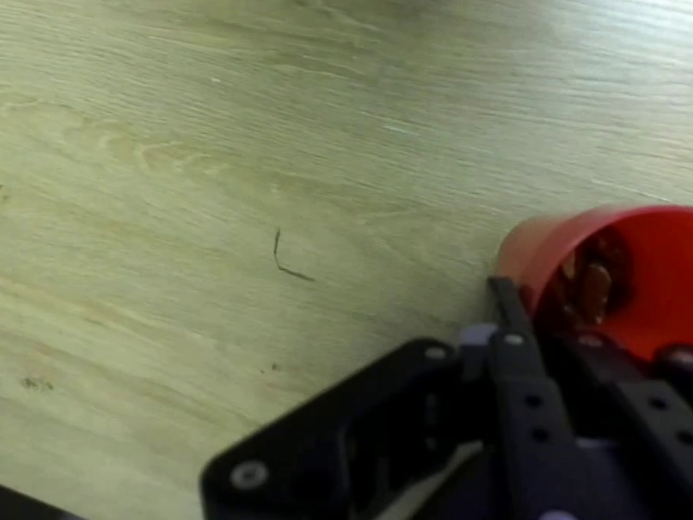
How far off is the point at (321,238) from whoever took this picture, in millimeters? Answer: Approximately 365mm.
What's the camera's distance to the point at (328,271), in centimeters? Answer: Estimated at 37.0cm.
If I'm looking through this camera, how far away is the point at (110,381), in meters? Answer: Close to 0.458m.
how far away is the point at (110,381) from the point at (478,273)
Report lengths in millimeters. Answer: The distance is about 301mm.
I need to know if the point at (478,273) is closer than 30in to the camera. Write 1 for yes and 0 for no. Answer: 1
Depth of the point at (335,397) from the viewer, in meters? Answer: Estimated at 0.105m.
